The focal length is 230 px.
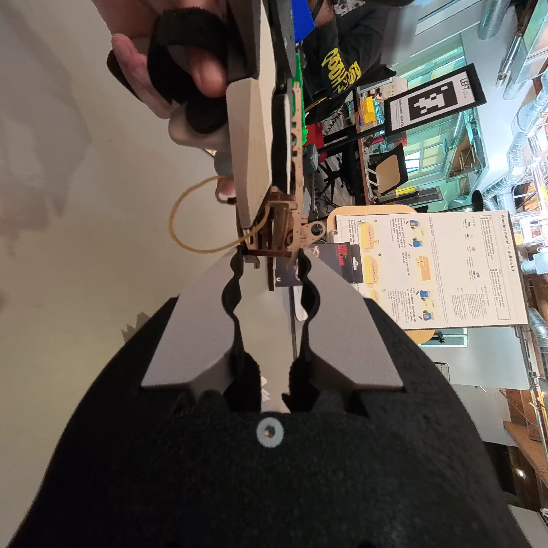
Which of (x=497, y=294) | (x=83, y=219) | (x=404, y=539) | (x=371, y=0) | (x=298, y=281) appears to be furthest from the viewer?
(x=497, y=294)

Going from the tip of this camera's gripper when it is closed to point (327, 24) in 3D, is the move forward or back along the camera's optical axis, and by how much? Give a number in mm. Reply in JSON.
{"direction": "forward", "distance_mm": 752}

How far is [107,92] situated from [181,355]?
0.339 m

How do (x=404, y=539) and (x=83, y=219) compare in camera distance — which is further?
(x=83, y=219)

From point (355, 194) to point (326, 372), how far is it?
273.0cm

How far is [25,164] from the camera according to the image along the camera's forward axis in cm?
19.5

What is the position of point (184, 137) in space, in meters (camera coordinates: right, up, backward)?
(-0.048, 0.074, -0.125)

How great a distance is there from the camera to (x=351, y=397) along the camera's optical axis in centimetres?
6.4

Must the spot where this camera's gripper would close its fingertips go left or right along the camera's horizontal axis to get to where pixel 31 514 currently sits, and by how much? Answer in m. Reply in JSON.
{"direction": "left", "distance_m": 0.044}

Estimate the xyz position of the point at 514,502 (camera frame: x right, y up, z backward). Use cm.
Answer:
(477.2, -454.5, -456.8)

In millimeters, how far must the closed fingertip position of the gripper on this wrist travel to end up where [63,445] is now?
123

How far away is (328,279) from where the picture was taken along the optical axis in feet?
0.341

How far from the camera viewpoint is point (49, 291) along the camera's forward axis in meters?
0.199

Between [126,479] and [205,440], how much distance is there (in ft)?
0.048

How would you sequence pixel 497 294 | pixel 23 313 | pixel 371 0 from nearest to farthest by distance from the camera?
1. pixel 371 0
2. pixel 23 313
3. pixel 497 294

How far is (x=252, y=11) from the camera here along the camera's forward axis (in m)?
0.095

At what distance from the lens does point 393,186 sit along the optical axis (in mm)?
2274

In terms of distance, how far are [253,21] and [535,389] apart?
21.604 feet

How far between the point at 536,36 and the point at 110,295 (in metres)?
5.608

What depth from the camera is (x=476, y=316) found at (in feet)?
1.780

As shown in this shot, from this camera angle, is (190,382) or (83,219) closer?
(190,382)

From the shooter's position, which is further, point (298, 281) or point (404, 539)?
point (298, 281)

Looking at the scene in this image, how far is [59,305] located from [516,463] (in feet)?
26.162

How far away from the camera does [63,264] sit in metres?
0.209

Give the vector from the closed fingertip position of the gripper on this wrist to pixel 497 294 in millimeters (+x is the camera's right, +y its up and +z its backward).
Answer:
(537, -65, -400)

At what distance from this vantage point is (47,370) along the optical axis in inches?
7.54

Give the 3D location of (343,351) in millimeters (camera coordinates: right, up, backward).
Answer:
(22, -24, -72)
